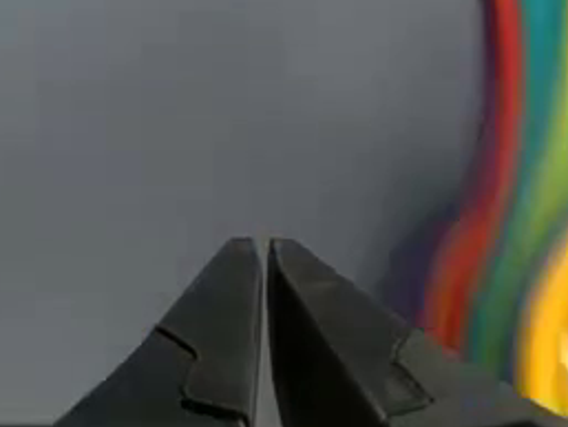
The distance between the lens and the point at (32, 328) is 15.4 centimetres.
The distance from the camera to the point at (164, 178) is 16.1 centimetres.
Along the camera's viewing axis, the point at (376, 193) is 16.6 centimetres out.
The camera is separated from the point at (445, 56) by 17.2 centimetres.
From the viewpoint of this photo, the point at (91, 160) is 15.9 centimetres away.
Of the point at (111, 337) and the point at (193, 335), the shallower in depth is the point at (193, 335).
The point at (111, 337) and the point at (445, 56) are 9.9 centimetres apart.
